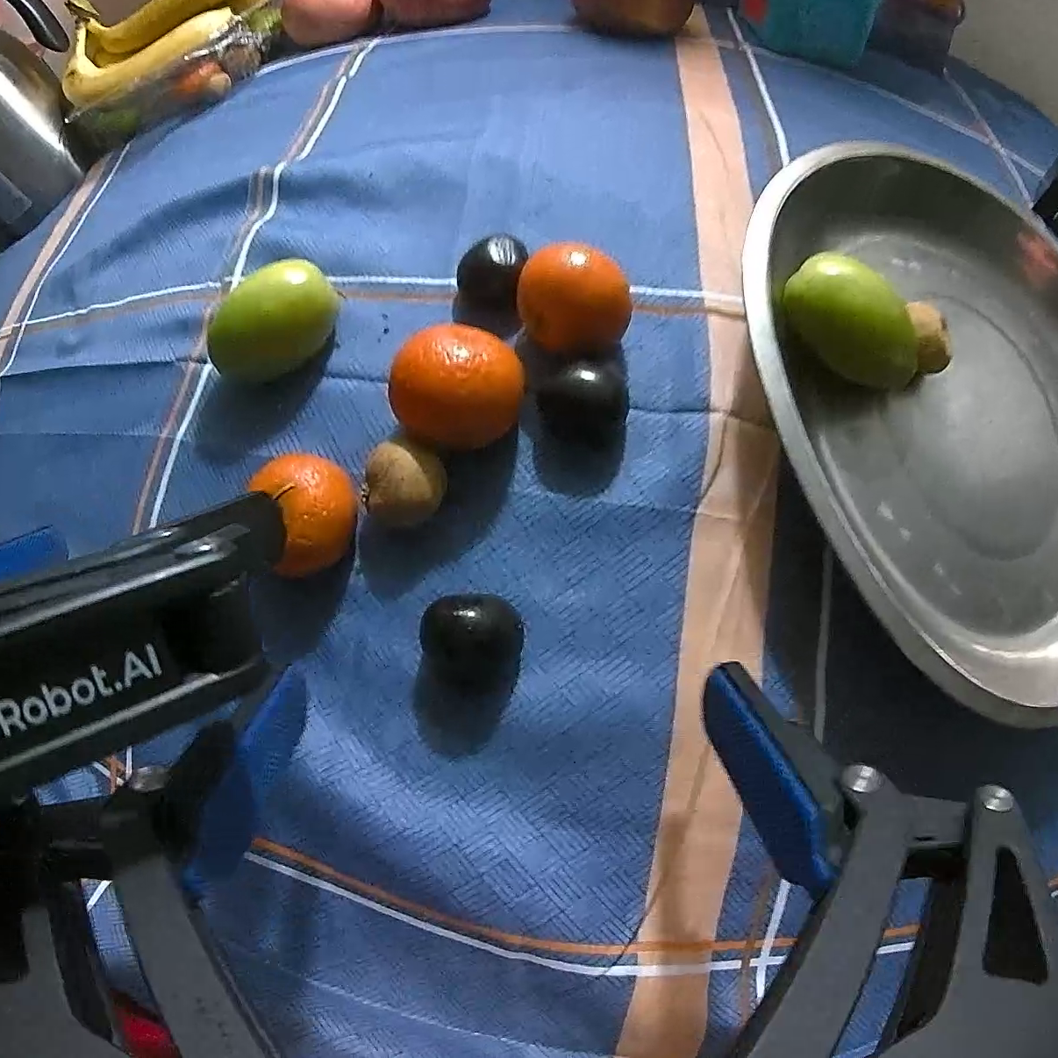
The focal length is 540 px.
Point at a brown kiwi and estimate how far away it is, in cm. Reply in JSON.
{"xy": [405, 482], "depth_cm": 14.6}
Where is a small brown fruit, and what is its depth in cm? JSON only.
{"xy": [930, 337], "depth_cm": 13.5}
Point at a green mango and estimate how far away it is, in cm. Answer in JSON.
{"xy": [847, 320], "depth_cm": 13.3}
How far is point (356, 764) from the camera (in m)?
0.15
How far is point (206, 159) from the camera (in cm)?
23.6
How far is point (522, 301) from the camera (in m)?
0.15
